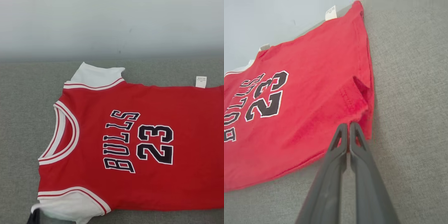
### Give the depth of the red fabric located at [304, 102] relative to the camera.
22.1 cm.

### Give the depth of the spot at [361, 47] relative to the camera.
22.3 cm.

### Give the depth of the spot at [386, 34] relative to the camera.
22.0 cm.

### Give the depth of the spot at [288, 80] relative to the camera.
26.9 cm.

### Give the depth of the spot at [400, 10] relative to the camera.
23.9 cm.

